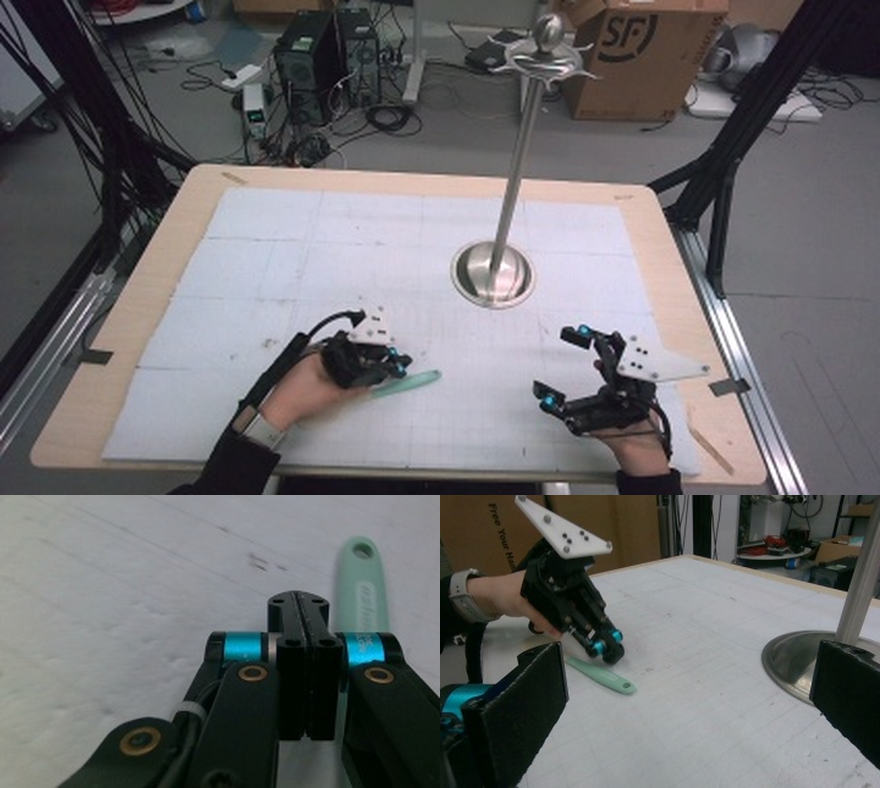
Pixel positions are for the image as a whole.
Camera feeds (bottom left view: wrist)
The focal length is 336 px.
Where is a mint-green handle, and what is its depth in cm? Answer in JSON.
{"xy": [362, 589], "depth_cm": 12.6}
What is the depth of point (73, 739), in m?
0.101
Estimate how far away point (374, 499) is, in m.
0.151
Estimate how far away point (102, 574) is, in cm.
12.7
